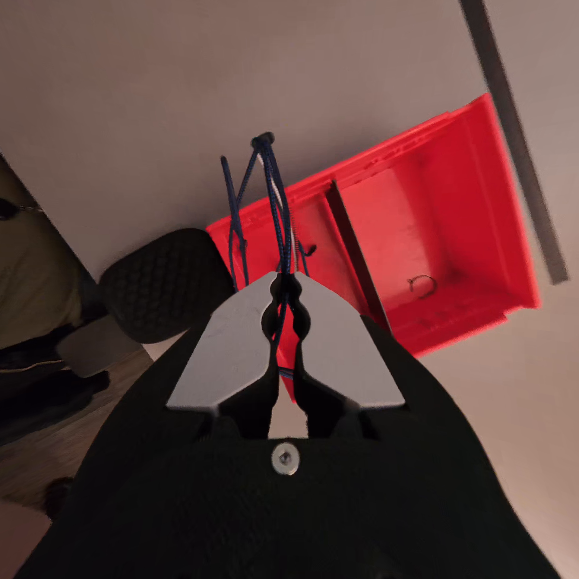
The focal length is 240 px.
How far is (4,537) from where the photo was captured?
3.853ft

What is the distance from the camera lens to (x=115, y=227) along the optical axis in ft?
1.094

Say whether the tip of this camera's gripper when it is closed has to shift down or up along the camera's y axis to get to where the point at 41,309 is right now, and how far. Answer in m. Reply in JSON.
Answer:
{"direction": "down", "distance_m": 0.042}

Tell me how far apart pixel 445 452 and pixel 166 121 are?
15.78 inches

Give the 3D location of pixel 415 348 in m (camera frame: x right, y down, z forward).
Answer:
(0.138, 0.065, 0.268)

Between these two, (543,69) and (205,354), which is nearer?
(205,354)

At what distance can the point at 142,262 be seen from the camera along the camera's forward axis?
1.065 feet

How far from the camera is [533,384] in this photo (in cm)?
38.9

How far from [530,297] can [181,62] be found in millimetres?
474

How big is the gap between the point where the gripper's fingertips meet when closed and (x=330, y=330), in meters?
0.063

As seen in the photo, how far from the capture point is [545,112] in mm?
305

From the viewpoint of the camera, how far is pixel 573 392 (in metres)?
0.396

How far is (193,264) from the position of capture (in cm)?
32.6

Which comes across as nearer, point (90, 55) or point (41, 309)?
point (90, 55)

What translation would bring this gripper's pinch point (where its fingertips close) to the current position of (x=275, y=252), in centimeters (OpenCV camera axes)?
(-1.9, -4.5, 19.4)

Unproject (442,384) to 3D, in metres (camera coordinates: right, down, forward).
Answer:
(0.244, 0.151, 0.388)

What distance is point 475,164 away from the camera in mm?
248

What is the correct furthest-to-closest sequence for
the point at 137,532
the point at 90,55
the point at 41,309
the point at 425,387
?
the point at 41,309 → the point at 90,55 → the point at 425,387 → the point at 137,532

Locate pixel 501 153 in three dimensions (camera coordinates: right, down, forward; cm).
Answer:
(19.3, -12.4, 22.1)

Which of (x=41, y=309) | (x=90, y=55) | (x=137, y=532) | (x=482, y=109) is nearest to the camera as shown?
(x=137, y=532)

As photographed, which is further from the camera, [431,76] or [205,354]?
[431,76]

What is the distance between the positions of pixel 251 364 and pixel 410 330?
27.5 cm

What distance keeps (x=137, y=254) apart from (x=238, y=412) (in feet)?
1.077

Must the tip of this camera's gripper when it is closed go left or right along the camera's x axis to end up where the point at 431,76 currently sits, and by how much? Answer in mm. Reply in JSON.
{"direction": "right", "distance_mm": 174}

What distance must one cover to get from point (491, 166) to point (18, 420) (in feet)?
3.062

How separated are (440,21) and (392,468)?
17.72 inches

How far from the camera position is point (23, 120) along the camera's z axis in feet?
0.997
